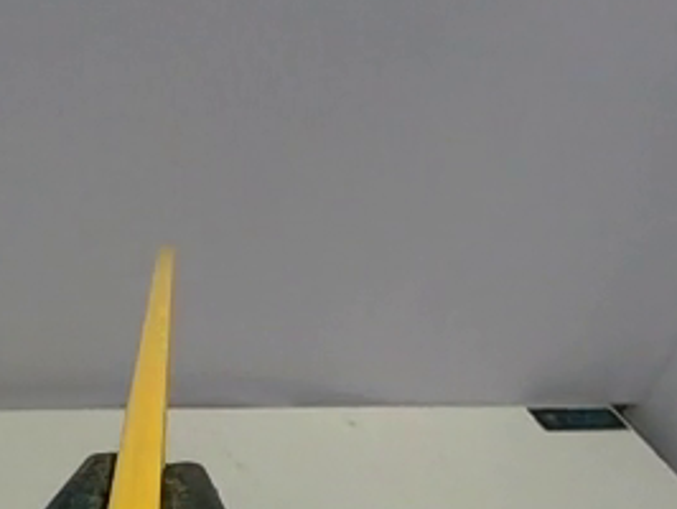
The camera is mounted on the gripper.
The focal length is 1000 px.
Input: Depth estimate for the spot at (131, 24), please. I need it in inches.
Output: From the lens, the spot at (131, 24) is about 23.7 inches away.
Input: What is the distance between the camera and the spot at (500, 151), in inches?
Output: The distance between the lens and the spot at (500, 151) is 31.0 inches.
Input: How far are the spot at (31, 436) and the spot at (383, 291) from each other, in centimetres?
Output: The straight-line distance between the spot at (31, 436) and the spot at (383, 291) is 30.2 centimetres.
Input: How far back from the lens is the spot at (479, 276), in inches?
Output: From the viewpoint of this photo, the spot at (479, 276) is 33.9 inches away.
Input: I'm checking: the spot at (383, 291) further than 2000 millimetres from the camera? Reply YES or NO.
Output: NO
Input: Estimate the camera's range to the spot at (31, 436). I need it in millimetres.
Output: The spot at (31, 436) appears at a camera distance of 697 millimetres.
